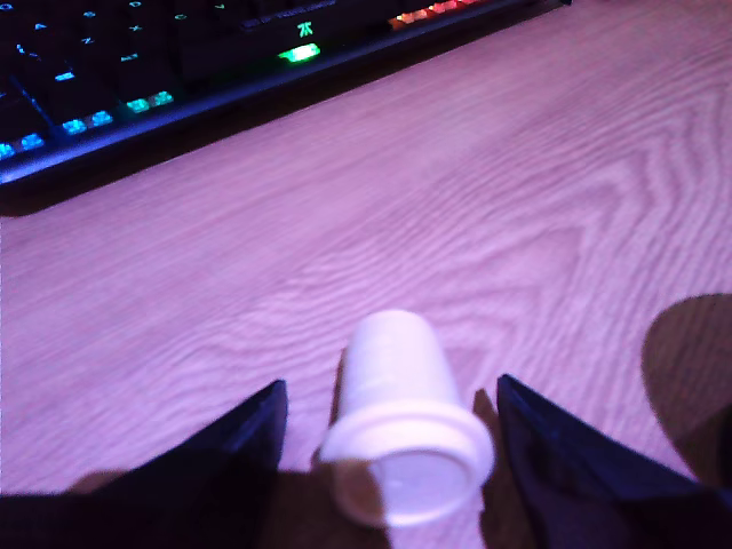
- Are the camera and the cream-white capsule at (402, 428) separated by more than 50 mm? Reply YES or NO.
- YES
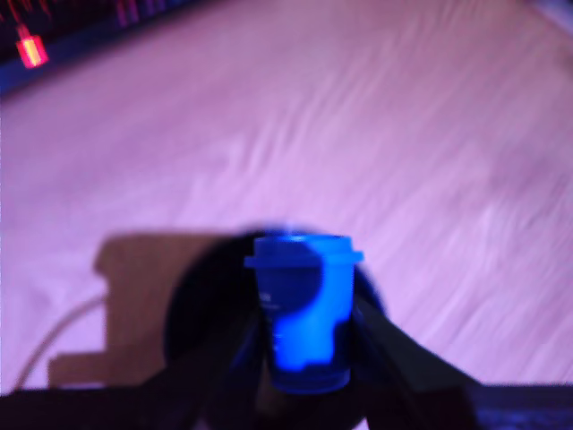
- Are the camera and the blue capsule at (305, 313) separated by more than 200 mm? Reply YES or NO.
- NO
